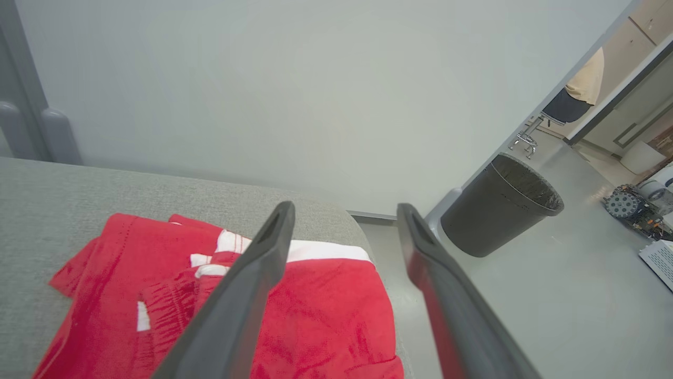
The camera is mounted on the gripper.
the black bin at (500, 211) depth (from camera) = 0.83 meters
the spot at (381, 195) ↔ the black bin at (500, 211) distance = 0.40 meters
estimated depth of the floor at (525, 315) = 0.85 meters
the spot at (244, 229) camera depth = 0.28 meters
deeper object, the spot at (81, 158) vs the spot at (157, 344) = the spot at (81, 158)
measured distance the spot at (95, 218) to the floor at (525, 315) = 1.13 meters
